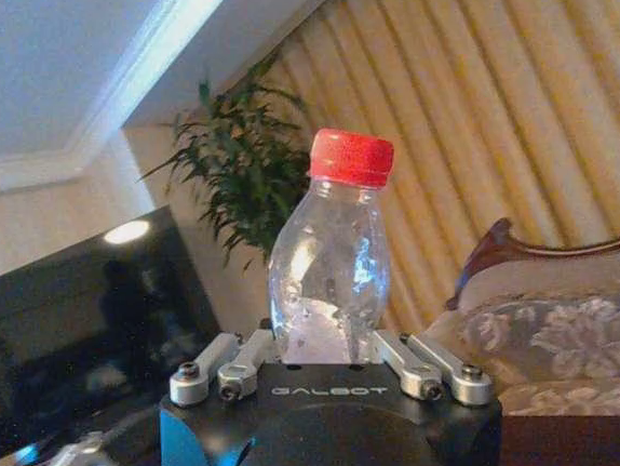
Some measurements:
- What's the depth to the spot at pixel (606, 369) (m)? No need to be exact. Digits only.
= 1.3
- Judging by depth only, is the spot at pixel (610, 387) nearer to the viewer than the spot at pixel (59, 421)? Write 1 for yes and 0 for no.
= 1
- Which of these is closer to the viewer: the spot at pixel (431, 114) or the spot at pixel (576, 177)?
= spot at pixel (576, 177)
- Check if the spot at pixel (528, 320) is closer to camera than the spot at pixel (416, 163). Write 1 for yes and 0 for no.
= 1
